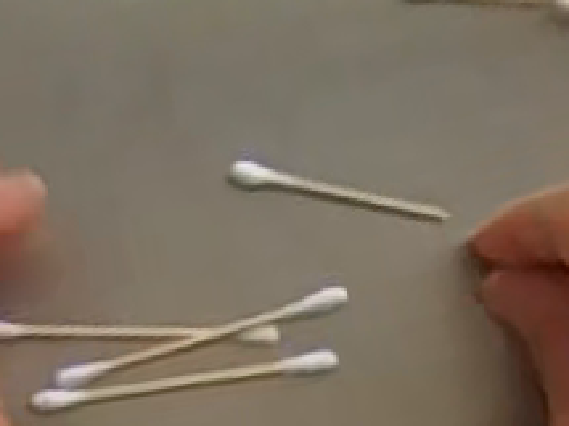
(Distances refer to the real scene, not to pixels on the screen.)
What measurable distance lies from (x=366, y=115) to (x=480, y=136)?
1.12 inches

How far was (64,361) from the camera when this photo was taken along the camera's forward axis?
40.4cm

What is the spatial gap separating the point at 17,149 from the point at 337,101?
0.265 ft

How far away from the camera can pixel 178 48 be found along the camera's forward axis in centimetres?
42.6

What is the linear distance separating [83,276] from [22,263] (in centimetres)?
1.5

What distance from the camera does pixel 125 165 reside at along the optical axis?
41.9 centimetres

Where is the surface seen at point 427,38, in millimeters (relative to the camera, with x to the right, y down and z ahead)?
(36, -44, 435)

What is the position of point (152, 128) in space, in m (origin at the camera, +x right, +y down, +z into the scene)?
(-0.033, -0.021, 0.422)

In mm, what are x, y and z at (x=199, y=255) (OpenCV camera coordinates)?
(-21, 10, 415)

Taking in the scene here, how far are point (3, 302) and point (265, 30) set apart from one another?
0.10 metres

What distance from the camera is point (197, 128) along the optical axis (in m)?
0.42

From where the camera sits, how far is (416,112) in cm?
43.1

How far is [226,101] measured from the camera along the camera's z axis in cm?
42.5

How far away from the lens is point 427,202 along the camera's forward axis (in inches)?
16.74

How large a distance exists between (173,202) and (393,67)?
0.215 ft

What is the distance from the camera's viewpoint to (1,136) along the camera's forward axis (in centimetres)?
41.7

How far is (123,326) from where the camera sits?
0.41 m

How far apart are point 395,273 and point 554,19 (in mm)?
78
